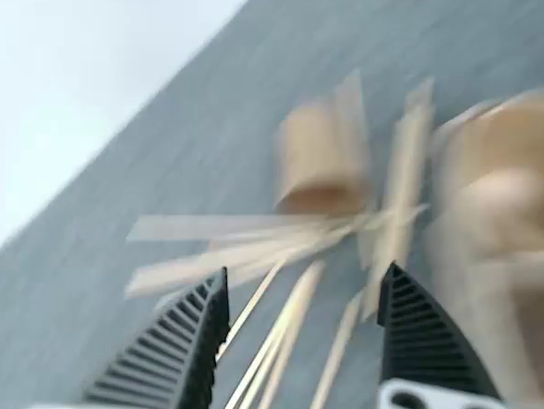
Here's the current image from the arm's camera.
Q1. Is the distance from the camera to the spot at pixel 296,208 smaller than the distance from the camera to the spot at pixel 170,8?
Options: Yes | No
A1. Yes

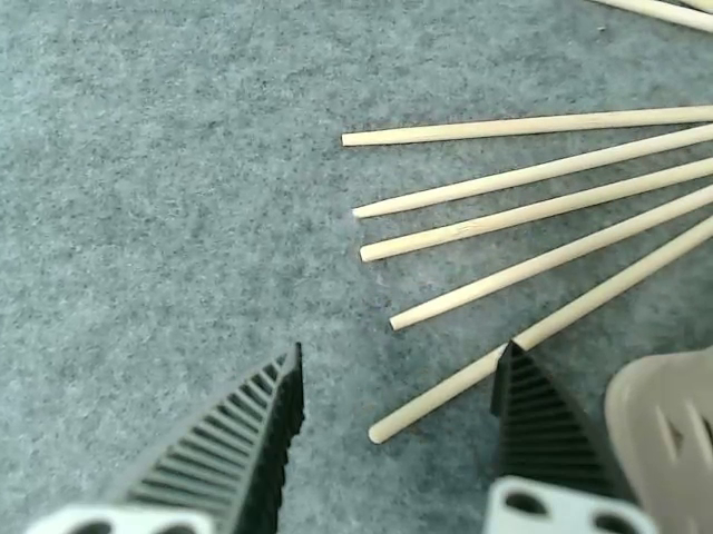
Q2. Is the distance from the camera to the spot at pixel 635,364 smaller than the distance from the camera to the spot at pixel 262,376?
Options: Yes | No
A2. No

